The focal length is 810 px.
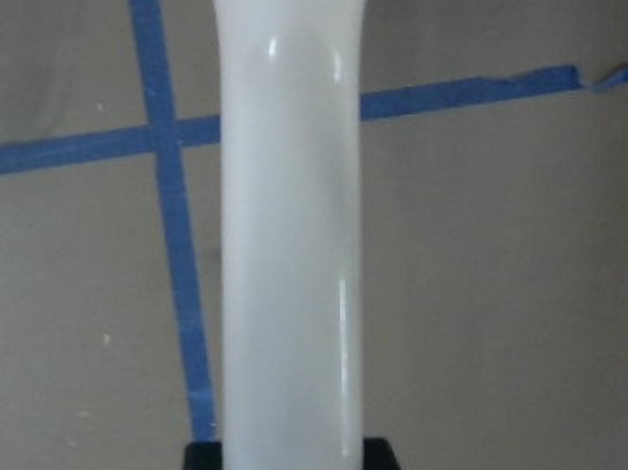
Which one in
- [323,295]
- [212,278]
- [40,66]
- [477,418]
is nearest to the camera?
[323,295]

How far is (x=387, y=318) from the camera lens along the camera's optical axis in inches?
12.58

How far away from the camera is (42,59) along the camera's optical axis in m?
0.249

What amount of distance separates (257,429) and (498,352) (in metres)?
0.223

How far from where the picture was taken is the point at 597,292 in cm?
34.1

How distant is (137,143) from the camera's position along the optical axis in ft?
0.879

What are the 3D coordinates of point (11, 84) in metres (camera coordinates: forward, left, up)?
(0.249, 0.097, 0.049)

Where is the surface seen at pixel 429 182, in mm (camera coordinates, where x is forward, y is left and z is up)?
(303, -42, 19)

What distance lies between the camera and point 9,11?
241 millimetres

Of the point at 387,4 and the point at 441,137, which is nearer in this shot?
the point at 387,4

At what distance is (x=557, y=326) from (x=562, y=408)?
0.041 m

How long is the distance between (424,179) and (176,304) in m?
0.102

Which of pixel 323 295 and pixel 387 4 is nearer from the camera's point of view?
pixel 323 295

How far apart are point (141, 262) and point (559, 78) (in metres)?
0.165

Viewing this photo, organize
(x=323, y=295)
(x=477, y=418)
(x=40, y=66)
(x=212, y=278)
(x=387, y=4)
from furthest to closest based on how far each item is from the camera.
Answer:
(x=477, y=418), (x=212, y=278), (x=387, y=4), (x=40, y=66), (x=323, y=295)

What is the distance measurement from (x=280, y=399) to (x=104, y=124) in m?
0.158

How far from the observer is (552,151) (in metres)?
0.311

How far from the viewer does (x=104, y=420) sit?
0.997 feet

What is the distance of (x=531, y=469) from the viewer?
36.8 cm

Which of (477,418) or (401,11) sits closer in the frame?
(401,11)

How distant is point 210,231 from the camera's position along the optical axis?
0.287m

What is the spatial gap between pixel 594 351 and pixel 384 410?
0.301 ft

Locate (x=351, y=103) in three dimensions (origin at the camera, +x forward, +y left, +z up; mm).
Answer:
(132, -6, 21)
